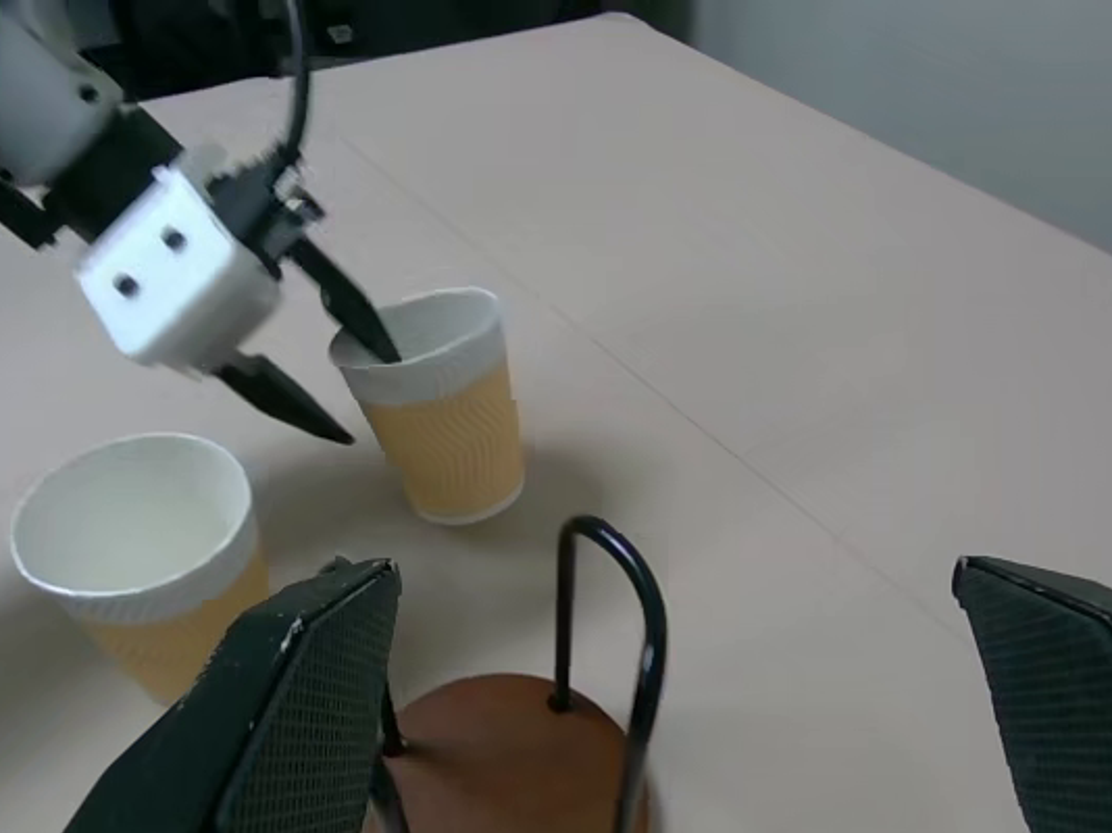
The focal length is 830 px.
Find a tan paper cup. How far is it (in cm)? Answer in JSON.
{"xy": [140, 536], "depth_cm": 29.8}
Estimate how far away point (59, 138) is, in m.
0.276
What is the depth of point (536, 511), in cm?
38.3
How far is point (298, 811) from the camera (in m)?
0.071
